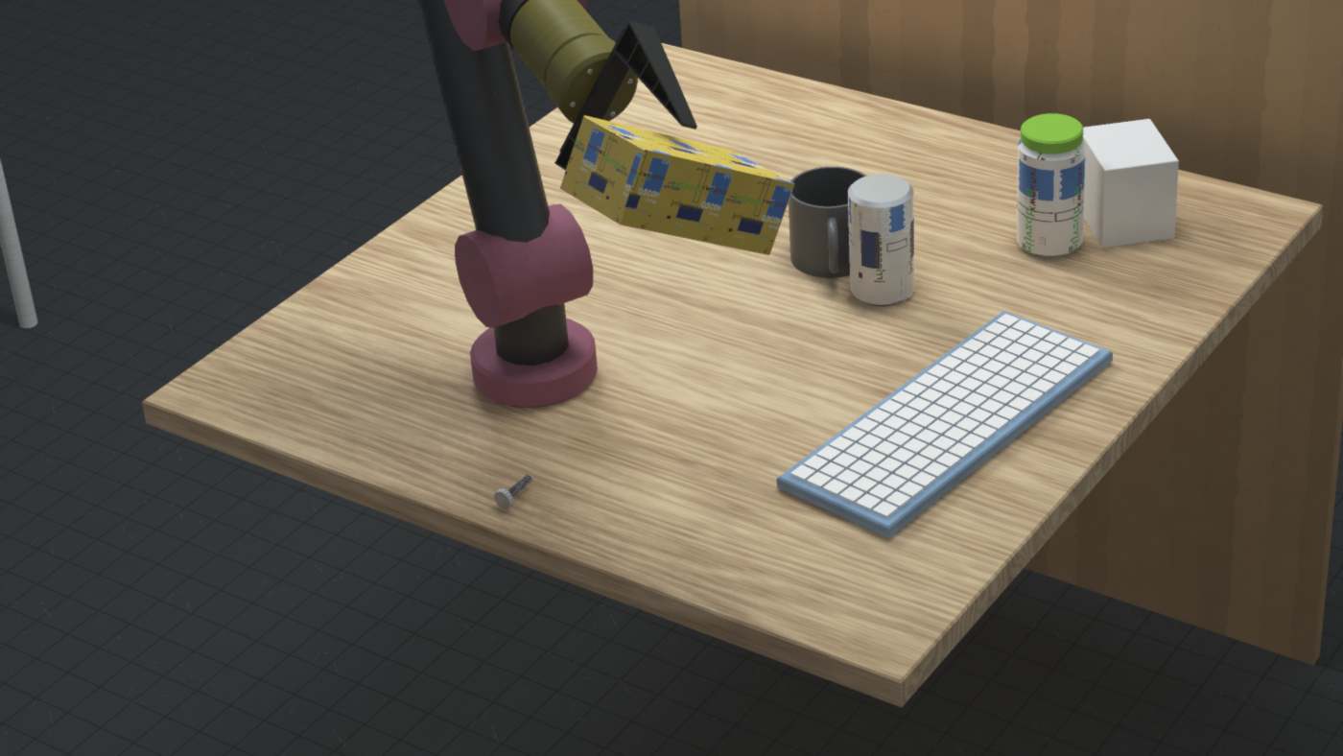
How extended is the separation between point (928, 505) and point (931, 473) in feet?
0.113

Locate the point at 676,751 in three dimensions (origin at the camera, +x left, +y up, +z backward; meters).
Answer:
(-0.006, -0.450, -3.149)

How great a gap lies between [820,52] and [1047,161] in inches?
22.85

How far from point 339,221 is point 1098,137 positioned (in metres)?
1.833

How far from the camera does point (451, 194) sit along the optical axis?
2918 millimetres

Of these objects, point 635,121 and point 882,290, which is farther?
point 635,121

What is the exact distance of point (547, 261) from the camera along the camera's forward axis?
248.9 cm

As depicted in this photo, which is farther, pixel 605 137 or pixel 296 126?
pixel 296 126

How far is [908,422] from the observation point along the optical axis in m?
2.461

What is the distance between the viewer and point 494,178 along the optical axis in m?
2.468

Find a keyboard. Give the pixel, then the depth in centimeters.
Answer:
(944, 423), 245.6 centimeters

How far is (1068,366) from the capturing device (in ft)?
8.277

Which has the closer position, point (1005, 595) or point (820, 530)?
point (820, 530)

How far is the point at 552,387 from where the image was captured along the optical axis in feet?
8.323

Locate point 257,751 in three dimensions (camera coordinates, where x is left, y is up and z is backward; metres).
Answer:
(0.506, -0.457, -3.196)

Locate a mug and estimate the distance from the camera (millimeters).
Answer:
[821,221], 2683 millimeters

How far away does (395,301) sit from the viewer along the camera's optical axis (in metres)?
2.733

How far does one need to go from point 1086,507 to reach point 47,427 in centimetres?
153.4

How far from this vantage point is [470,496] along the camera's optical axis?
243.3cm
